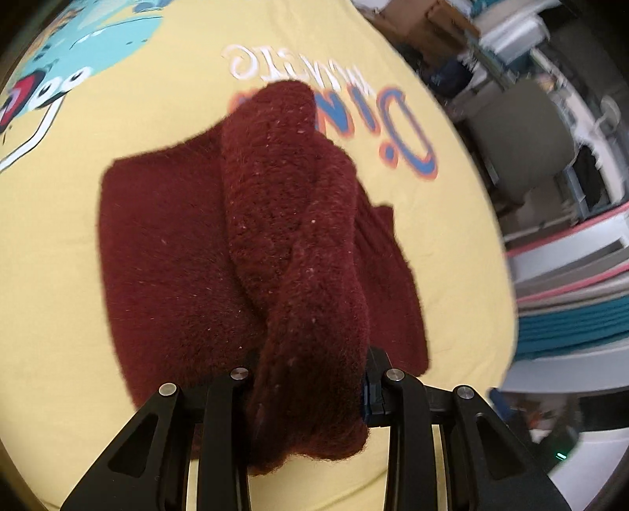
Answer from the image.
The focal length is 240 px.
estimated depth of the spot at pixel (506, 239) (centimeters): 136.6
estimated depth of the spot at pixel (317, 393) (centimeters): 7.6
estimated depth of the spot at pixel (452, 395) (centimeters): 6.8
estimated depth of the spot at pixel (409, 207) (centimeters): 32.4
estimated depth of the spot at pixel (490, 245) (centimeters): 43.3
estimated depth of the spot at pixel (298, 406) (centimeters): 7.3
